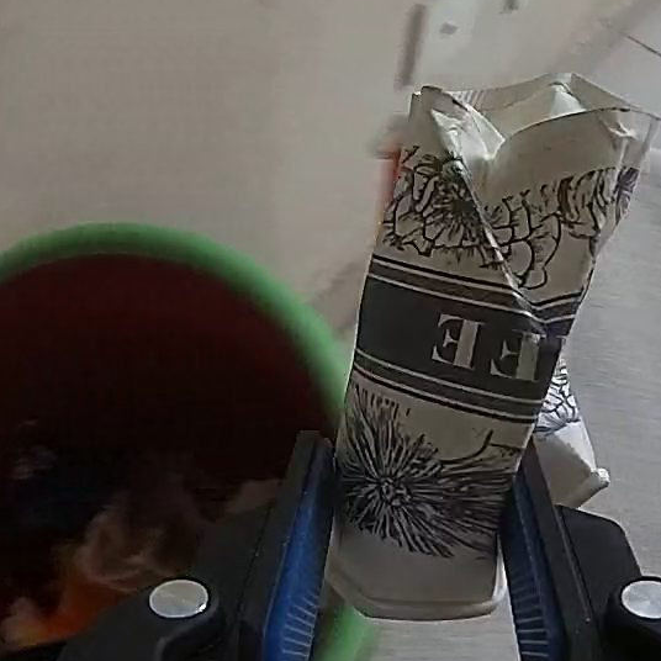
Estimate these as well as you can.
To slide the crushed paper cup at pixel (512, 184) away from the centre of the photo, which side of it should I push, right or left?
Left
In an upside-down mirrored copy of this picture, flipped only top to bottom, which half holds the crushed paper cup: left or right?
Right
